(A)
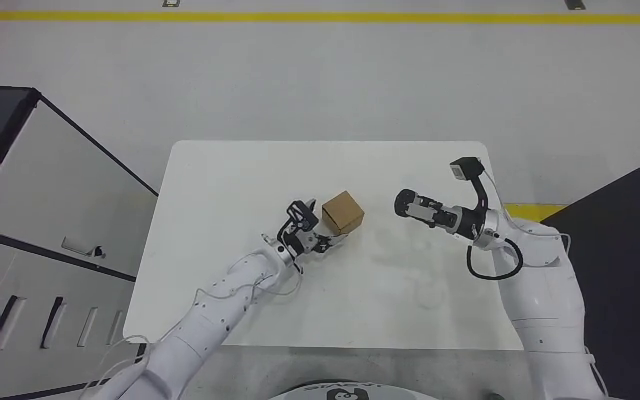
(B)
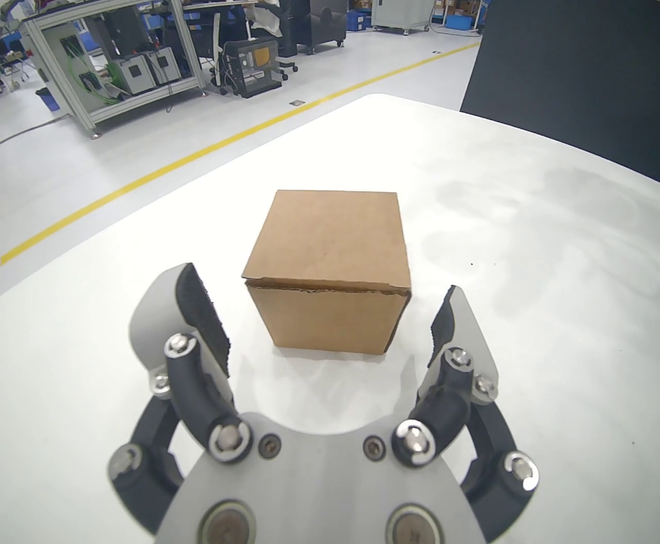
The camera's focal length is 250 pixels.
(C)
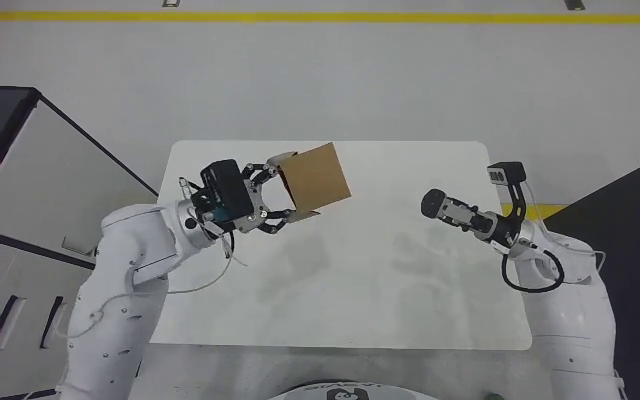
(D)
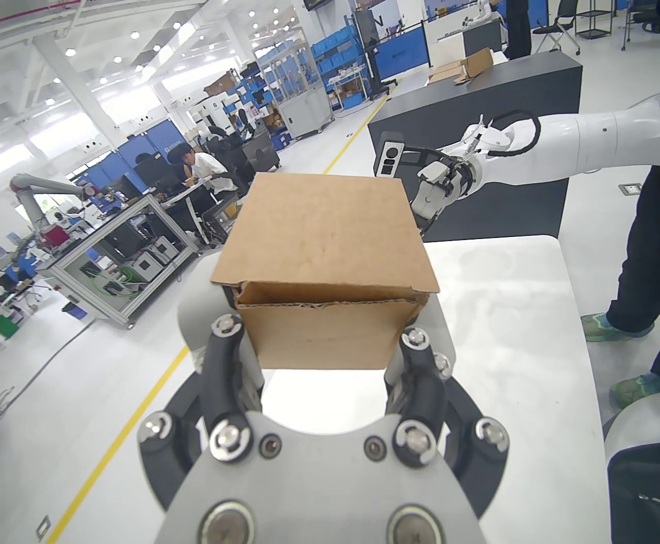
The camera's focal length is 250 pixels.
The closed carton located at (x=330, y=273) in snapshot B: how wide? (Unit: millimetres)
83 millimetres
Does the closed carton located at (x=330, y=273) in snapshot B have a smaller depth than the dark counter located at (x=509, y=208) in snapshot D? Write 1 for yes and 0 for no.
1
